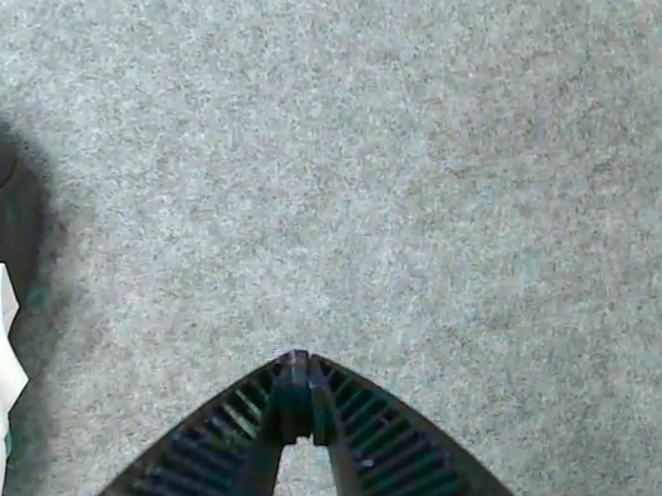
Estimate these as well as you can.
Quick check: how far is the point at 633,454 from the point at 75,494 in millimeters? Leave out the unit. 265
So how far away from us is the point at 560,458 in this picture in millimeters? Leave out the unit. 270
Is the point at 75,494 nearer than 180 mm to the camera or not? True or false? False
